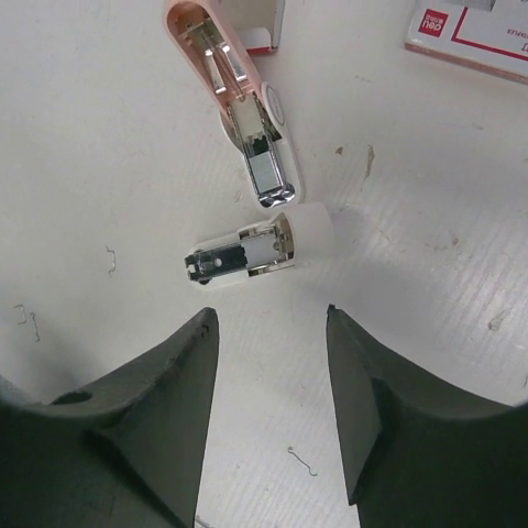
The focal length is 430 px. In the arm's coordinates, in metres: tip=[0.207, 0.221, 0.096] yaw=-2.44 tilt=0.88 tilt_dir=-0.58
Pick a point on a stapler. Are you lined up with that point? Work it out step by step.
Stapler: pixel (259, 154)
Going straight down, the gripper lands at: (324, 293)
Offset right in the picture: about -0.029 m
Offset up in the picture: about 0.071 m
Picture right, in the arm's axes = (cos(yaw), sin(yaw)) = (cos(-2.44), sin(-2.44)) = (-0.764, -0.645)
Picture up, in the arm's axes = (-sin(yaw), cos(yaw)) = (0.645, -0.764)
Move = offset right * picture right + offset up * picture up = -0.029 * (-0.764, -0.645) + 0.071 * (0.645, -0.764) = (0.068, -0.036) m
Target = tip + move = (0.207, 0.221) + (0.068, -0.036) = (0.275, 0.185) m
Length of the move = sqrt(0.068^2 + (-0.036)^2) = 0.077 m
Lined up (within 0.02 m)? 0.077 >= 0.02, so no
